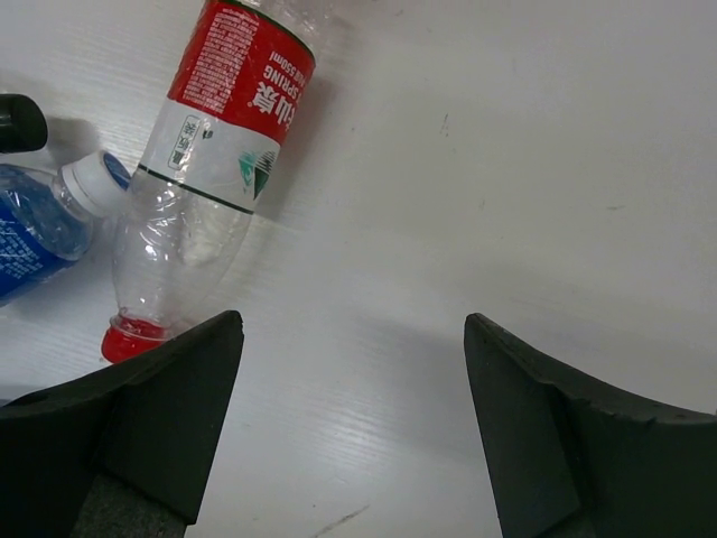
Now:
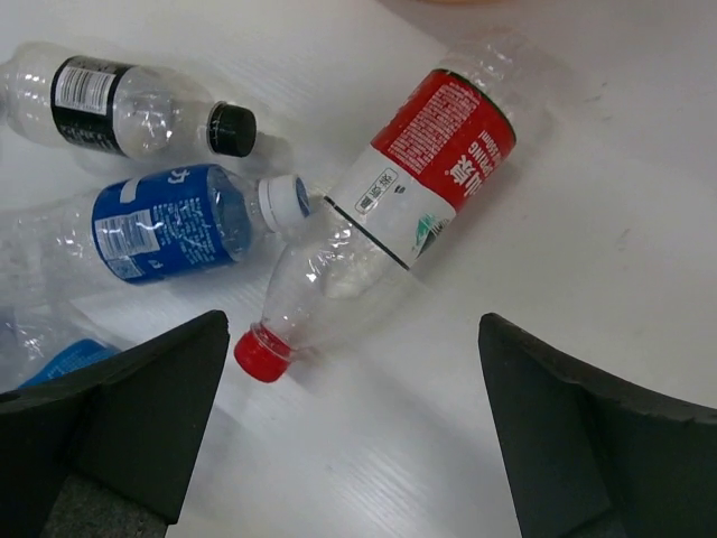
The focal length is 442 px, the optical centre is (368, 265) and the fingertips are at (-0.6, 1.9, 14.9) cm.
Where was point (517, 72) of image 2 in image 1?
out of view
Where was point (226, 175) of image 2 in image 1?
[22, 172]
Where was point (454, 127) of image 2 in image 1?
[241, 55]
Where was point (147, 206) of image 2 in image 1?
out of view
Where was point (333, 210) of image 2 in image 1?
[147, 175]
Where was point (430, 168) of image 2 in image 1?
[230, 104]
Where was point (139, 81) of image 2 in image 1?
out of view
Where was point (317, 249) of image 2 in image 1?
[145, 219]
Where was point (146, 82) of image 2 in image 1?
out of view
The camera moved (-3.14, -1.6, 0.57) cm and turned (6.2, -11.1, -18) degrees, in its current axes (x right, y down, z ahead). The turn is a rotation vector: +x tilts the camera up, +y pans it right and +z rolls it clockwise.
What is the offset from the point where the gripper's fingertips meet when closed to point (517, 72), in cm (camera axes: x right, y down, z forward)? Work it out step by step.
In image 1: out of view, so can't triangulate
Depth by eye: about 23.1 cm
Right of the camera: about 7.9 cm
Down from the camera: about -10.2 cm
Offset = (right, down, depth) - fingertips = (7.9, -10.2, 23.1) - (-0.6, 1.9, 14.9) = (8.5, -12.1, 8.2) cm
Between the fingers? no
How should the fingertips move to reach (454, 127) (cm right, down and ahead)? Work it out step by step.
In image 1: (241, 55)
Lens distortion: small
Corrected for the turn = (241, 55) rotated by (-6.2, 11.1, 18) degrees = (391, 100)
Shift in x = 391 - 454 = -63 px
Pixels from centre = 391 - 368 = 23 px
Depth = (focal length * move right - pixels from centre * move ahead) / shift = (442 * (-3.14) - 23 * 0.57) / (-63) = (-1387.88 - 13.11) / (-63) = -1400.99 / (-63) = 22.2 cm
Right of the camera = (x - centre x) * depth / focal length = (454 - 368) * 22.2 / 442 = 4.3 cm
Down from the camera = (y - centre y) * depth / focal length = (127 - 265) * 22.2 / 442 = -6.9 cm
Offset = (right, down, depth) - fingertips = (4.3, -6.9, 22.2) - (-0.6, 1.9, 14.9) = (4.9, -8.8, 7.3) cm
Between the fingers? no
